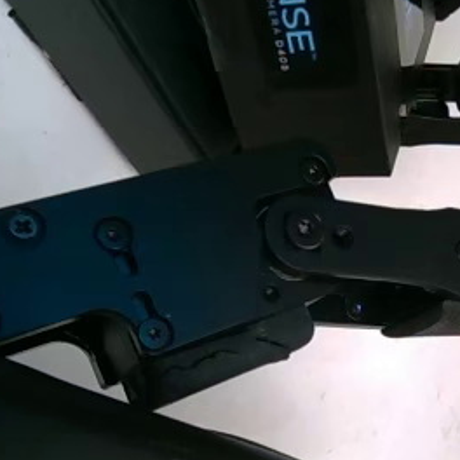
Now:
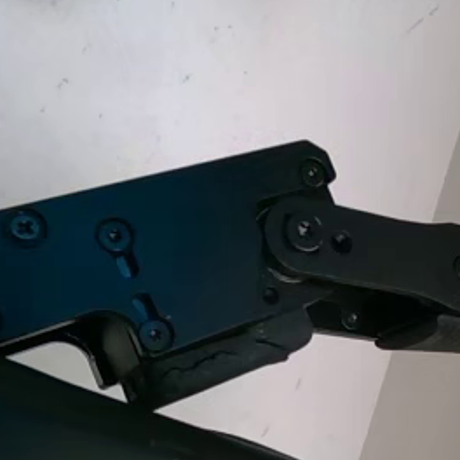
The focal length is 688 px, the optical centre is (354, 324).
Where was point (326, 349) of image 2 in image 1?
out of view
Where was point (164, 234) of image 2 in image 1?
on the gripper
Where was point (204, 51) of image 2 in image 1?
hidden
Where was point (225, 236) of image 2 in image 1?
on the gripper
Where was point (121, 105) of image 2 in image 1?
hidden
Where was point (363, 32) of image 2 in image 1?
out of view
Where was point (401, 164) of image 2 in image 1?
out of view
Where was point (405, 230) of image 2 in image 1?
on the gripper
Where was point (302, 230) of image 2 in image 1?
on the gripper
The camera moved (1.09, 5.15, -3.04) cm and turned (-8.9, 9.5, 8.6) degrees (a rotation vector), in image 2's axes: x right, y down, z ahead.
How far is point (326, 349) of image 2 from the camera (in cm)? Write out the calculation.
Same point in image 1: out of view, so can't triangulate
Depth ≈ 56.6 cm
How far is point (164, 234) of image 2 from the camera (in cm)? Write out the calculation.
Same point in image 1: it moves with the camera, so can't triangulate
Depth ≈ 7.8 cm
